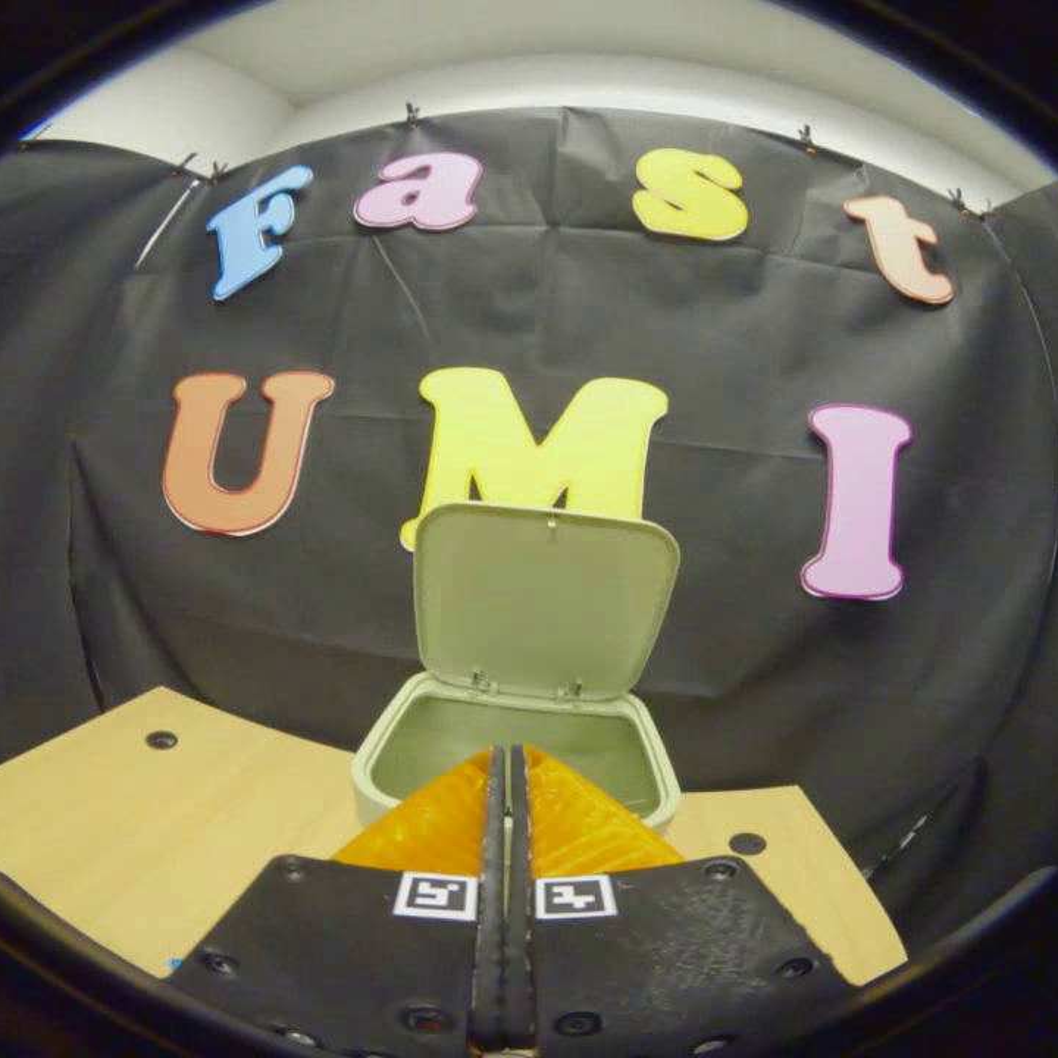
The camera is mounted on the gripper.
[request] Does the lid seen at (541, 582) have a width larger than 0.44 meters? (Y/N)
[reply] N
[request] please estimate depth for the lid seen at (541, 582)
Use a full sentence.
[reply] The camera is separated from the lid seen at (541, 582) by 36.6 centimeters.
